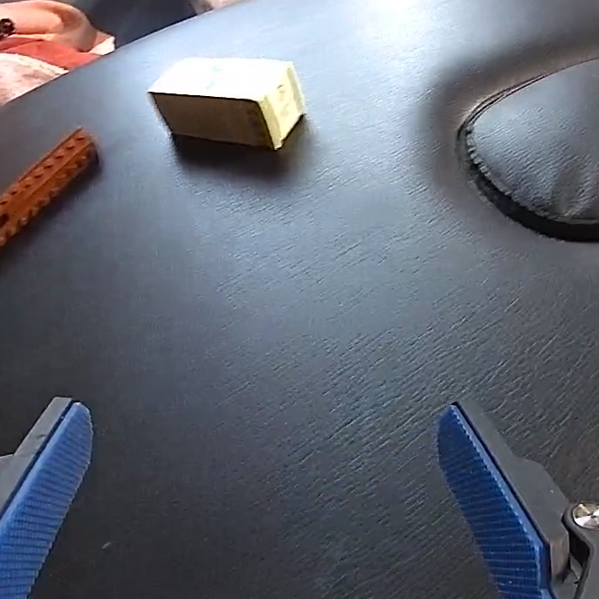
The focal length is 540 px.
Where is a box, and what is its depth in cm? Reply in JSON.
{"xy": [228, 100], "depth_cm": 24.5}
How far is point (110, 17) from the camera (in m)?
0.829
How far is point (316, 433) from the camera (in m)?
0.161
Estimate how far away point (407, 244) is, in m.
0.202
